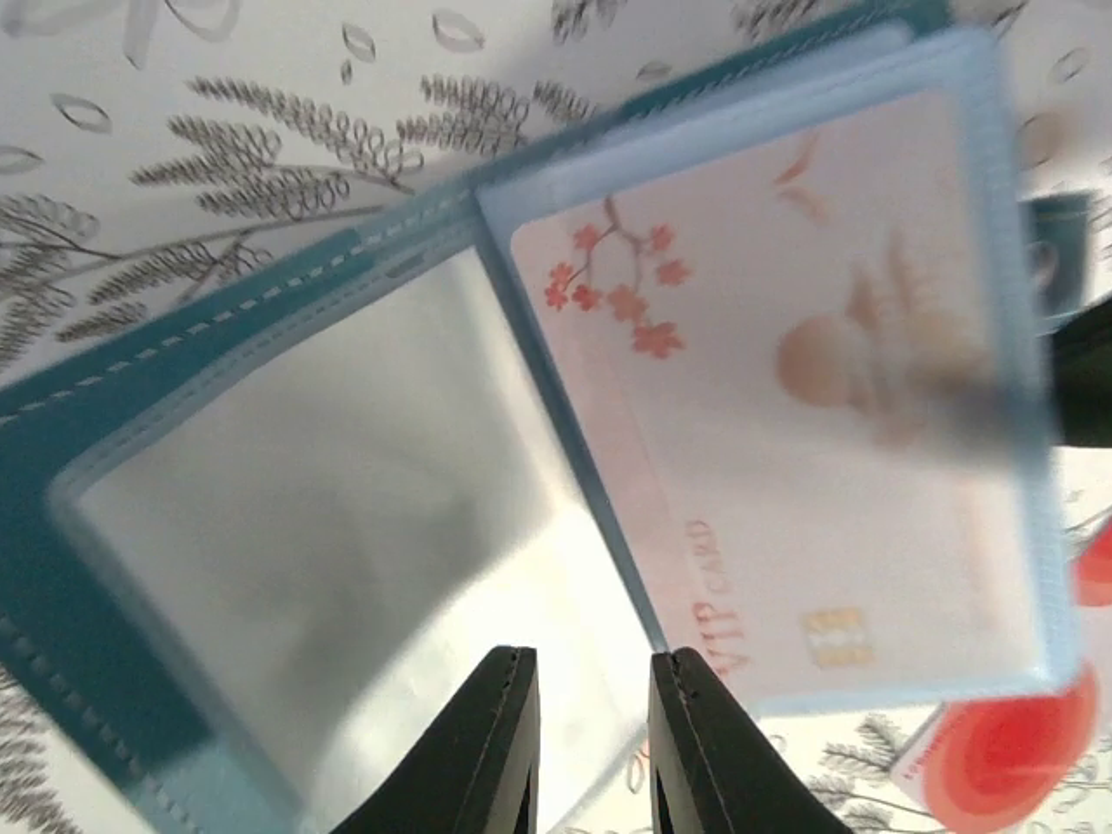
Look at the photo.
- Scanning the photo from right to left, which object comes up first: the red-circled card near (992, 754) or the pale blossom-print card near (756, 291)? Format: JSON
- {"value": "the red-circled card"}
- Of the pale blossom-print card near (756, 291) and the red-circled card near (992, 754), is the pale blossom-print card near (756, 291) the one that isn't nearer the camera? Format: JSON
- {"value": "no"}
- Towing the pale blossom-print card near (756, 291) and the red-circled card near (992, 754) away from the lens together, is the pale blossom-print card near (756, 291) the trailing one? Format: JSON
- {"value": "yes"}
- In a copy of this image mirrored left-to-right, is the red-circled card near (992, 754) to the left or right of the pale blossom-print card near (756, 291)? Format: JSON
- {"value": "left"}
